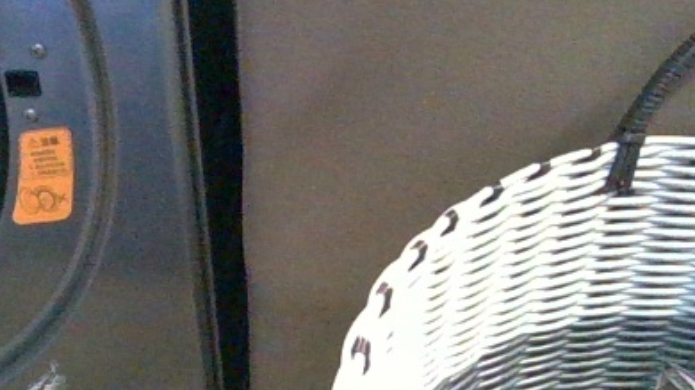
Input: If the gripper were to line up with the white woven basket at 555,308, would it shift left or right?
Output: right
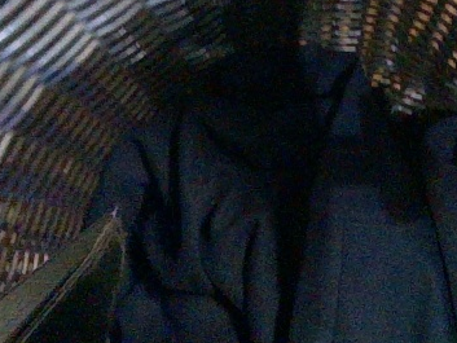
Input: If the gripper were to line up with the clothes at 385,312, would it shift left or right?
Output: right
